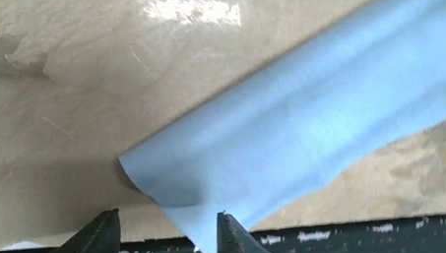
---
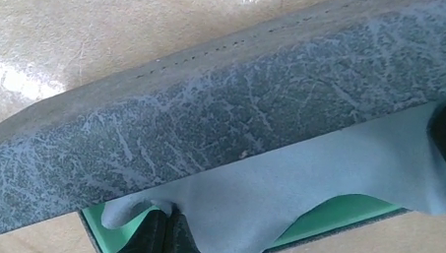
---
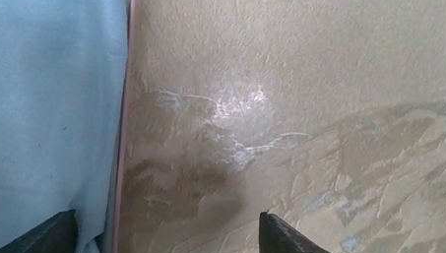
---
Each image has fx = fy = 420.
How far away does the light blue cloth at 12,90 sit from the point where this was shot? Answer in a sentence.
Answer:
The distance between the camera and the light blue cloth at 12,90 comes out to 0.128 m.
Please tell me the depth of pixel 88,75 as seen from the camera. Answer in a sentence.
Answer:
The distance between the camera and pixel 88,75 comes out to 0.130 m.
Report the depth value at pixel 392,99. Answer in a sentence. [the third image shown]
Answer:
In camera coordinates, pixel 392,99 has a depth of 0.170 m.
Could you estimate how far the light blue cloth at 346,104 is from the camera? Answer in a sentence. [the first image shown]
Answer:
Relative to the camera, the light blue cloth at 346,104 sits at a depth of 0.158 m.
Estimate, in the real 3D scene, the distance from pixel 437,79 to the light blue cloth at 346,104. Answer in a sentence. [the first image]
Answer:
Measured in 3D, the distance from pixel 437,79 to the light blue cloth at 346,104 is 0.038 m.
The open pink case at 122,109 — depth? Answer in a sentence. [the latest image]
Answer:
The range from the camera to the open pink case at 122,109 is 0.145 m.
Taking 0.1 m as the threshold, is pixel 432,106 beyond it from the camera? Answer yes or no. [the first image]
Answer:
Yes
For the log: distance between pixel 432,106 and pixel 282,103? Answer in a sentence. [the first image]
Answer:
A straight line from pixel 432,106 to pixel 282,103 would be 0.066 m long.
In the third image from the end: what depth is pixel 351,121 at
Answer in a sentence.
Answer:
Pixel 351,121 sits 0.163 m from the camera.
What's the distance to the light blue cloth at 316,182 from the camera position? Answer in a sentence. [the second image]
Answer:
The photo places the light blue cloth at 316,182 at a depth of 0.151 m.
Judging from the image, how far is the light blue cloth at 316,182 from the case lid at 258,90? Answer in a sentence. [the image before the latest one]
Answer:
In the real scene, the light blue cloth at 316,182 and the case lid at 258,90 are separated by 0.085 m, point to point.
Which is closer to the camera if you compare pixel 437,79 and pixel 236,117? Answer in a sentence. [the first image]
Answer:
Of pixel 437,79 and pixel 236,117, nearest the camera position is pixel 236,117.
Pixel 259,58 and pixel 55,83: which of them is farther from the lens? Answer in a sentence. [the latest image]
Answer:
In terms of distance to the camera, between pixel 259,58 and pixel 55,83 the larger belongs to pixel 259,58.
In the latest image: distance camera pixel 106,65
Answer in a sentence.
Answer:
Relative to the camera, pixel 106,65 sits at a depth of 0.126 m.
